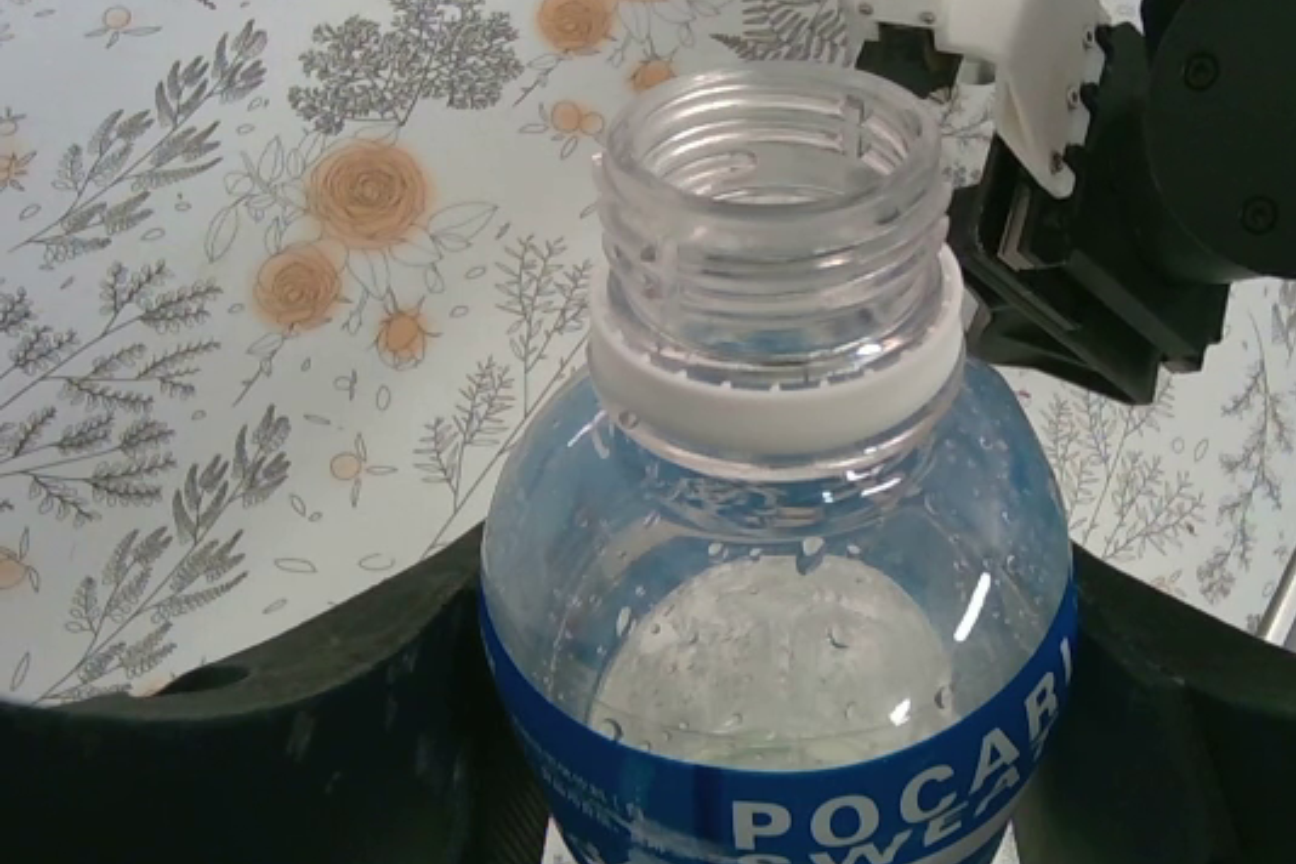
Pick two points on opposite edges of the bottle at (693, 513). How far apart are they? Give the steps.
Actual size ≈ 6.3 cm
Edge pixels: (491, 513), (1061, 513)
Size in the image = 1061 − 491 = 570 px
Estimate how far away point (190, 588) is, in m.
0.298
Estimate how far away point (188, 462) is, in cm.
30.6
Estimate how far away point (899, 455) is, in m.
0.092
